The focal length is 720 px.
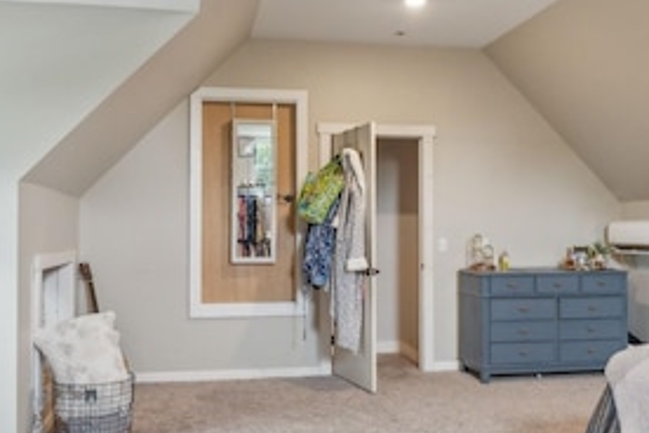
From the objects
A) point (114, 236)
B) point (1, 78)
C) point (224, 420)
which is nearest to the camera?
point (1, 78)

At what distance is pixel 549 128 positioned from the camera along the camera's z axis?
6.18m

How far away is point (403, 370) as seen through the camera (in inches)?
231

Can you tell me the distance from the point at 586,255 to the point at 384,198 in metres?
1.98

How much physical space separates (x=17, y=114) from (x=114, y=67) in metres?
0.50

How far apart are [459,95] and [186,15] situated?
119 inches

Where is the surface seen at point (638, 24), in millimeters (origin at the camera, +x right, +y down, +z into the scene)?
(1932, -1173, 4419)

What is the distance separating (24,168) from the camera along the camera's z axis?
3506mm

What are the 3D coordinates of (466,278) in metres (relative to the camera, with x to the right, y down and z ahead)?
(1.15, 0.51, 5.77)

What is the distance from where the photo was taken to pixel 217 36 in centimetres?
449

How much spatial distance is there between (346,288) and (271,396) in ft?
3.00

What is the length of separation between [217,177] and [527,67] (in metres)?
2.58

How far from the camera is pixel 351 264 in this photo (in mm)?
4981

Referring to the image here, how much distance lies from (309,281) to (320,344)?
63 centimetres

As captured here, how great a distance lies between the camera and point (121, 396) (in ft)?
12.7

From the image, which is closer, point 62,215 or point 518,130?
point 62,215

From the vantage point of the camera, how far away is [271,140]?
5.70 m

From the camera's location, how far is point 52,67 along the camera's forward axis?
11.5 feet

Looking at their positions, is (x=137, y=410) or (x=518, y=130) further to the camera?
(x=518, y=130)

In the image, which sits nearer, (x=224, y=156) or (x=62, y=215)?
(x=62, y=215)

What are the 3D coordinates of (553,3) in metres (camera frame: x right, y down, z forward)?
(1.52, -1.40, 4.78)

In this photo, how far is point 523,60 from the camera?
18.5ft

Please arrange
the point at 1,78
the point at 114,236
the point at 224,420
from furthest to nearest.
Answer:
1. the point at 114,236
2. the point at 224,420
3. the point at 1,78
